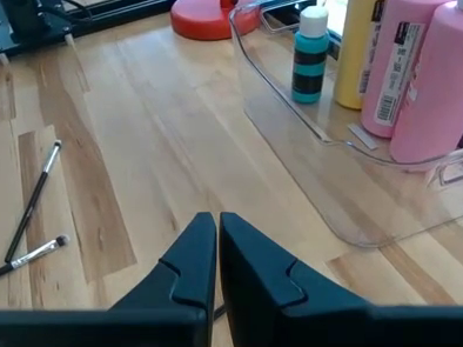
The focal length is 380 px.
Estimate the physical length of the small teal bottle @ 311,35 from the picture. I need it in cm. 10.4 cm
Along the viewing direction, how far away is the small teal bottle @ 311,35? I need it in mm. 377 mm
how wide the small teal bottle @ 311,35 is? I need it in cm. 3.1 cm
